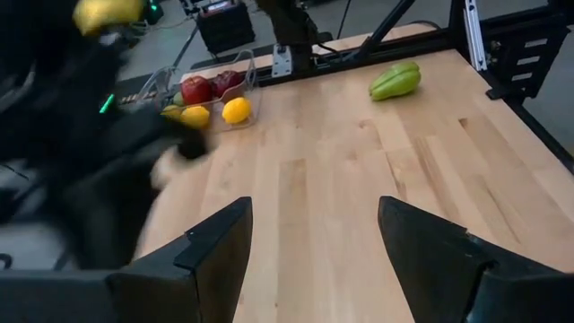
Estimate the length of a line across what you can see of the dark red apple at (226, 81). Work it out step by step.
Real size ≈ 6.9 cm
Endpoints: (213, 90), (238, 73)
Size in pixels = sqrt((238 - 213)^2 + (90 - 73)^2) = 30 px
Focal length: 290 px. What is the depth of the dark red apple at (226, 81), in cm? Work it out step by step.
Depth = focal length * real size / size in pixels = 290 * 6.9 / 30 = 66.7 cm
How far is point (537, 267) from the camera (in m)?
0.058
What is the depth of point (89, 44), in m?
0.224
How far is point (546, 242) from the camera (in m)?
0.349
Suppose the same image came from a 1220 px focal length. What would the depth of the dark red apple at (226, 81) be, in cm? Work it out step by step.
Depth = focal length * real size / size in pixels = 1220 * 6.9 / 30 = 280.6 cm
